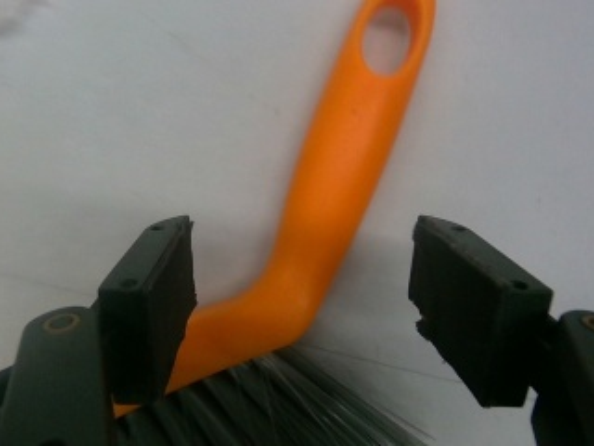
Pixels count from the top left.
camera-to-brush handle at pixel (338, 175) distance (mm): 113
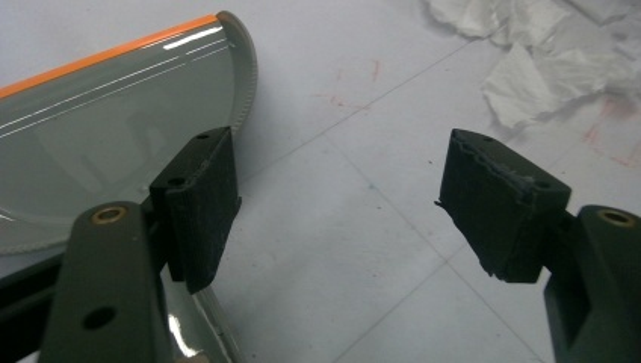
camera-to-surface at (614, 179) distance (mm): 170
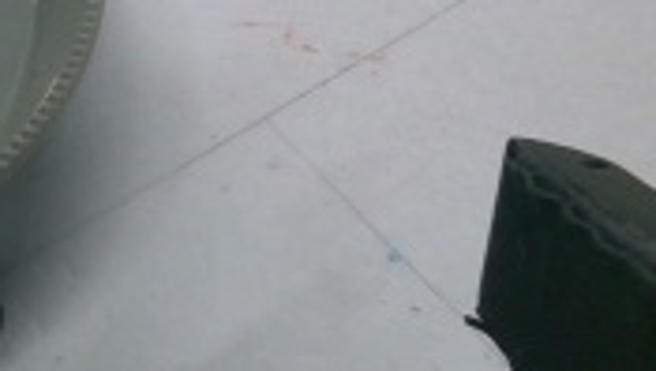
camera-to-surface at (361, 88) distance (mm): 193
